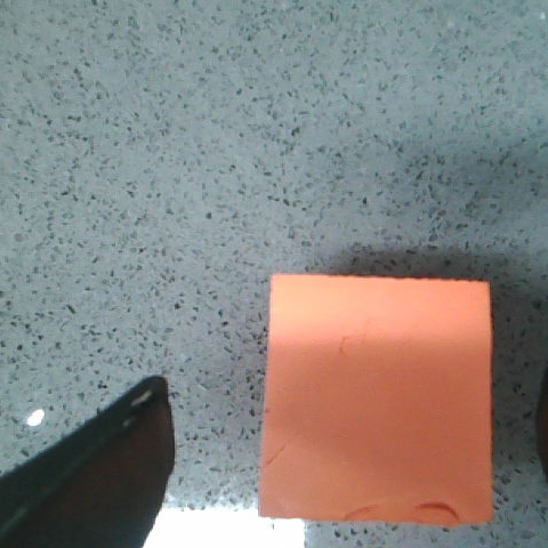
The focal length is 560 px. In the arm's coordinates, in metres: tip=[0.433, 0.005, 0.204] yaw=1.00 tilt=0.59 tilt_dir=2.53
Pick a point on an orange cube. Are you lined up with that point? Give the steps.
Orange cube: at (378, 410)
Where the gripper would land: (364, 411)
Error right in the image ~ 0.004 m
Error up in the image ~ 0.000 m
Image right, in the arm's axes = (cos(yaw), sin(yaw)) = (cos(1.00), sin(1.00)) = (0.540, 0.841)
Image up, in the arm's axes = (-sin(yaw), cos(yaw)) = (-0.841, 0.540)
Move = error right * image right + error up * image up = 0.004 * (0.540, 0.841) + 0.000 * (-0.841, 0.540) = (0.002, 0.003) m
New position = tip + move = (0.433, 0.005) + (0.002, 0.003) = (0.435, 0.008) m
Length of the move = sqrt(0.002**2 + 0.003**2) = 0.004 m
Lined up (within 0.02 m)? 0.004 < 0.02, so yes
